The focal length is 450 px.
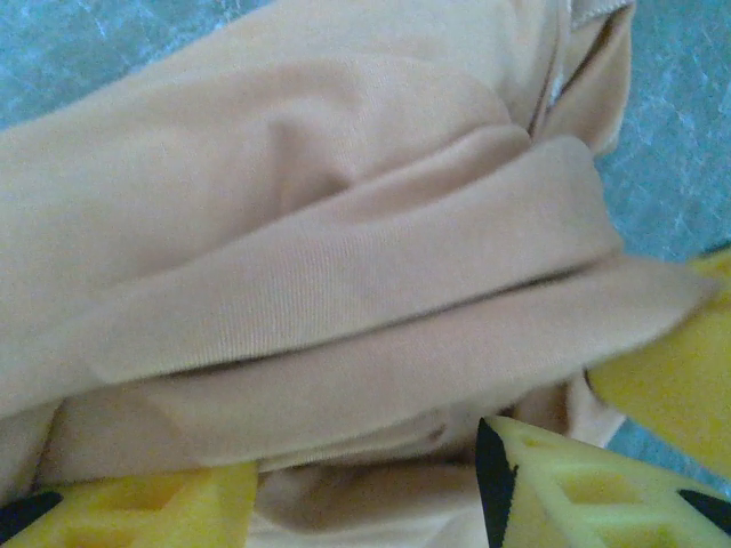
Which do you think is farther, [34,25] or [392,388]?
[34,25]

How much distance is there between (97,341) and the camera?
0.208 ft

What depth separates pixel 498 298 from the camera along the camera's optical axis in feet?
0.253

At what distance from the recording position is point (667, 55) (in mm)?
208

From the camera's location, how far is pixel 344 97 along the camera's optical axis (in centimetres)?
9.0

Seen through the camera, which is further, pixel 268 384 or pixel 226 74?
pixel 226 74

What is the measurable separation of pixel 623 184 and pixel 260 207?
0.580 ft

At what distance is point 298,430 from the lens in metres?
0.069

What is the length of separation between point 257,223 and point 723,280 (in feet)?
0.311

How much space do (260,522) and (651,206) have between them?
0.679 ft

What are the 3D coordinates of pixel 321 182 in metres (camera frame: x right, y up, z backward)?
(-0.007, 0.017, -0.083)

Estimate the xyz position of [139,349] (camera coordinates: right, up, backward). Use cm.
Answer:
(-3.1, -1.1, -6.3)

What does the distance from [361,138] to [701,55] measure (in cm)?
22.5

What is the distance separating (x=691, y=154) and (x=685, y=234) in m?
0.039

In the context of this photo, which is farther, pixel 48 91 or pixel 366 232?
pixel 48 91

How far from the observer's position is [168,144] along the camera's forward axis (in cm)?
8.8

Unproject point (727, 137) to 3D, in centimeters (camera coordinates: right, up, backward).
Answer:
(18.6, 7.0, -22.5)

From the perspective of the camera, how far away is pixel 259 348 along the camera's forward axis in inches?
2.53

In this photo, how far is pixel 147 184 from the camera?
82 mm

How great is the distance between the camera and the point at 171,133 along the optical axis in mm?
89

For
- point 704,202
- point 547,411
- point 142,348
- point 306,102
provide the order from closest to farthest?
1. point 142,348
2. point 306,102
3. point 547,411
4. point 704,202

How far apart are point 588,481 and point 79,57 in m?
0.149

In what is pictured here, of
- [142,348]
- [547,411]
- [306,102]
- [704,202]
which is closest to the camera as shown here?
[142,348]
